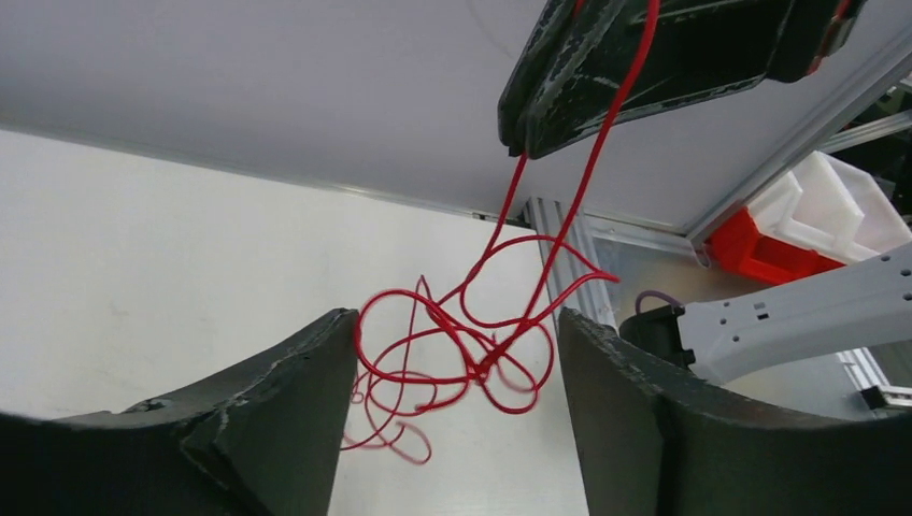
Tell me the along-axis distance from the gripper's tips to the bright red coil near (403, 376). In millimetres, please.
Around 127 mm forward.
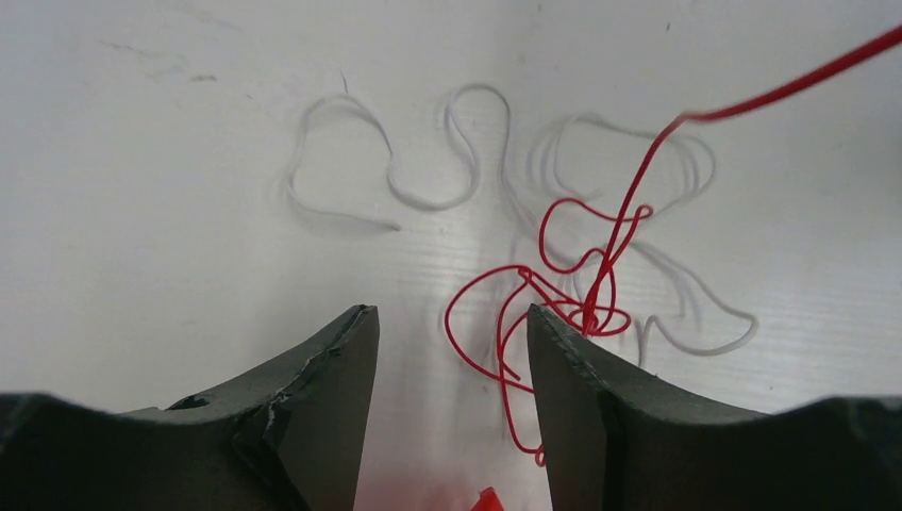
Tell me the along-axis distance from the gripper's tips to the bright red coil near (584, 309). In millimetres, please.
Around 43 mm forward.
